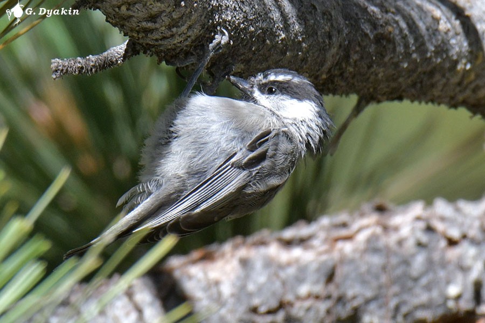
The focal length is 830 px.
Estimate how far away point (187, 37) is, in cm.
23.9
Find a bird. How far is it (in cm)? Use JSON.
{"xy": [222, 156], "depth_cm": 30.4}
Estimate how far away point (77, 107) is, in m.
0.308
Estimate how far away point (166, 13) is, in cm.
22.8
